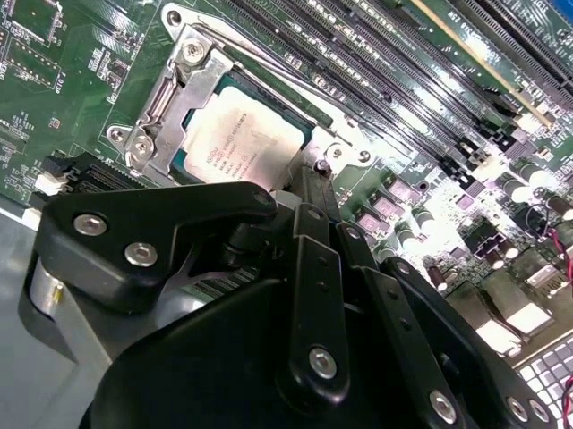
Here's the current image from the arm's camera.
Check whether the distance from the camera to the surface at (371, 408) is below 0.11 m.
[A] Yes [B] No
[A]
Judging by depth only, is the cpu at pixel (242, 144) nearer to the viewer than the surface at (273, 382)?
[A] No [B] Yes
[A]
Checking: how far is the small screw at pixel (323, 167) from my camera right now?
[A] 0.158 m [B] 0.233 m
[A]
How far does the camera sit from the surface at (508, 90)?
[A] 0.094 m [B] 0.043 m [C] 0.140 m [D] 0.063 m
[C]
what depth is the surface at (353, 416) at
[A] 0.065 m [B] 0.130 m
[A]
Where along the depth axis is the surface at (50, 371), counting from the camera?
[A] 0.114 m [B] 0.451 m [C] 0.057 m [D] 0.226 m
[D]
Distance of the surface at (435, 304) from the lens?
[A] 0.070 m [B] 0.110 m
[B]
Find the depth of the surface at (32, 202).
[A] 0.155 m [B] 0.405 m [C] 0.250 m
[A]
